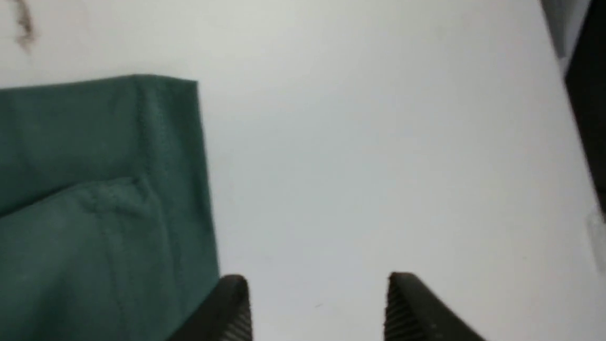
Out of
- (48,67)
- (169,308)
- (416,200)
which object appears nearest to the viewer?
(48,67)

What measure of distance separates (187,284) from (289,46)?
0.103 meters

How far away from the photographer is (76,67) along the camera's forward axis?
157mm

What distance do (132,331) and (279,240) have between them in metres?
0.067

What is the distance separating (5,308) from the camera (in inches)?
6.26

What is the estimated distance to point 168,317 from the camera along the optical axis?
186 mm

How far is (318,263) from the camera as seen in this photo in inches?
8.41

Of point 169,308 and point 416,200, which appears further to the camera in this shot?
point 416,200

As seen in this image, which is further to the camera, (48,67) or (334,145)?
(334,145)

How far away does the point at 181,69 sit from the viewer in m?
0.173

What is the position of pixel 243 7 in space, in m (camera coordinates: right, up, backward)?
(-0.022, 0.061, -0.181)

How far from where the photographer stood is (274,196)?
0.651 feet

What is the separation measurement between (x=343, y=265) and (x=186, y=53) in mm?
115

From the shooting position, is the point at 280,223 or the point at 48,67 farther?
the point at 280,223

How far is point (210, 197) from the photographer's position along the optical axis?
0.186m

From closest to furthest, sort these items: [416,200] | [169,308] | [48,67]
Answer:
[48,67], [169,308], [416,200]

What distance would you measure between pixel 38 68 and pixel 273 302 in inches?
4.93

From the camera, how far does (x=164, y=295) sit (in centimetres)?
18.4

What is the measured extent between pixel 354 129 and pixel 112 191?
0.104 meters

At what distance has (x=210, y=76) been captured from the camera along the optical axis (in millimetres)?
178

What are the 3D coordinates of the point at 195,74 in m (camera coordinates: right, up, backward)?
(-0.039, 0.035, -0.176)

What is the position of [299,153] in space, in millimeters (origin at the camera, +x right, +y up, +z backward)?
(-1, 7, -201)
